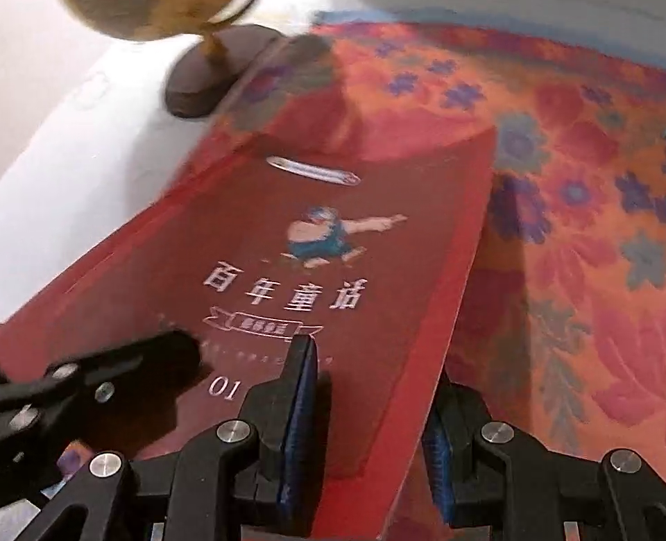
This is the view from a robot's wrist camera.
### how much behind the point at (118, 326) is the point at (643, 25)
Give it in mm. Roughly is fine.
~137 mm

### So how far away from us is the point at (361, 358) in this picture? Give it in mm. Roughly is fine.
~124 mm

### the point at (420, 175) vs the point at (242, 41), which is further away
the point at (242, 41)

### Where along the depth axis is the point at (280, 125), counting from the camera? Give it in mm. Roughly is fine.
~296 mm

